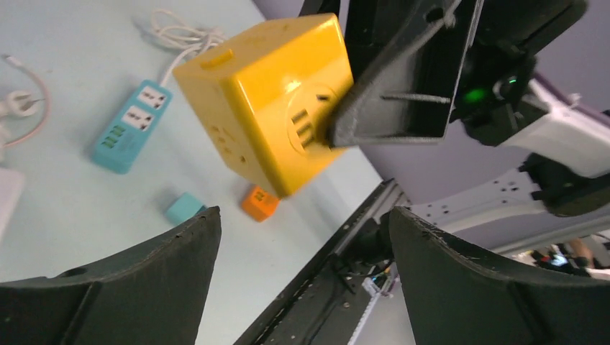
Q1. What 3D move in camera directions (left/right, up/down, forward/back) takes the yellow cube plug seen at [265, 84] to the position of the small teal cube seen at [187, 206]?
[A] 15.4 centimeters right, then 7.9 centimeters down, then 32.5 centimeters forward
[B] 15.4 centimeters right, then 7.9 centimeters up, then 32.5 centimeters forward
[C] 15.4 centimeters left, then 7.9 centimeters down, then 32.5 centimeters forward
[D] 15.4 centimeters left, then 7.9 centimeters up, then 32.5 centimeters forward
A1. C

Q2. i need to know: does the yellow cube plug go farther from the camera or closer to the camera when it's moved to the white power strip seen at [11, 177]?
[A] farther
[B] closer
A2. A

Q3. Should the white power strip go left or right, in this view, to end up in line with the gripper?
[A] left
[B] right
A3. B

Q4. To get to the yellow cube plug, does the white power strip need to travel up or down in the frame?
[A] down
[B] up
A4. B

